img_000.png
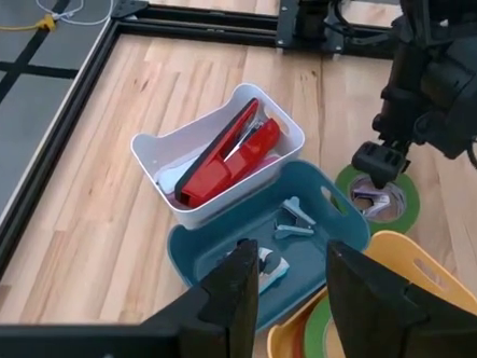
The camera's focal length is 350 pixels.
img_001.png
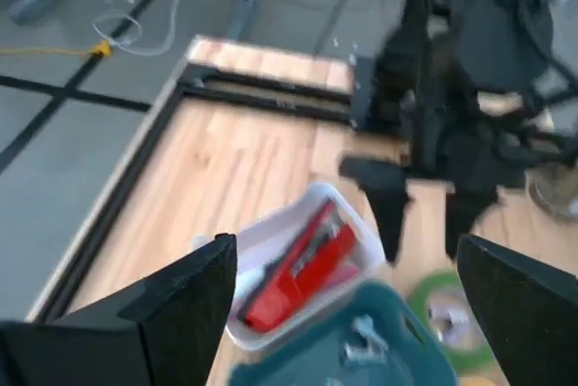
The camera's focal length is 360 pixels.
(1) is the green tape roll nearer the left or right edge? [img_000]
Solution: Right
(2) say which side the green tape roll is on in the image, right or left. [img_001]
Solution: Right
